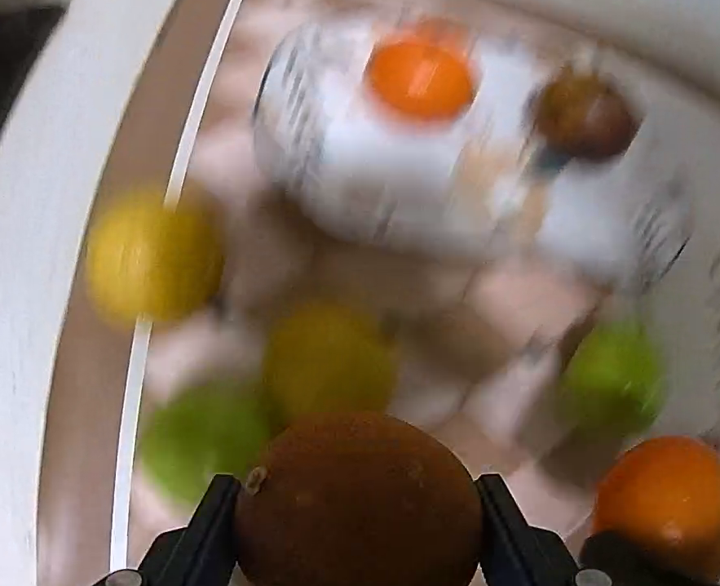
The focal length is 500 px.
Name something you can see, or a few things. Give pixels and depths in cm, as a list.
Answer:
- round brown fruit [357, 526]: 8.4 cm
- white divided dish [400, 183]: 27.0 cm

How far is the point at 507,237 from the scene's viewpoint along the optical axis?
26.6 centimetres

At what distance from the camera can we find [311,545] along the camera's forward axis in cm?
8.3

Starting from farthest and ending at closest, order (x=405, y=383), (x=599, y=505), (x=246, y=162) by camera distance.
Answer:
(x=246, y=162)
(x=405, y=383)
(x=599, y=505)

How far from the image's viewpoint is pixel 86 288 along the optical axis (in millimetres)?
229

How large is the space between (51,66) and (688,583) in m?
0.415

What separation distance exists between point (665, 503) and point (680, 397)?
19.2cm

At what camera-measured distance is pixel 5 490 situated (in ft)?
0.620

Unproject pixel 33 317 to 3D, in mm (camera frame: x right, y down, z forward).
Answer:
(-170, 8, 220)

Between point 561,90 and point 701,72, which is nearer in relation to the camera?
point 561,90

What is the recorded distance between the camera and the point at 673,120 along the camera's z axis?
35.8cm

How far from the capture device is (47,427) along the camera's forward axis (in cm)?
20.4

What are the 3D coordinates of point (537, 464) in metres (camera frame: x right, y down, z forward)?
(0.094, 0.088, 0.240)

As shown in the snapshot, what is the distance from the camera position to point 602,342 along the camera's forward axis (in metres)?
0.220

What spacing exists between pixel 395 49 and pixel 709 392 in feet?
0.962

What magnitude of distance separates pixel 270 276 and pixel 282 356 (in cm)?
6.8

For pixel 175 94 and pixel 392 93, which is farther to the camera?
pixel 175 94

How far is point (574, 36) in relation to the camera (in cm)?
36.5
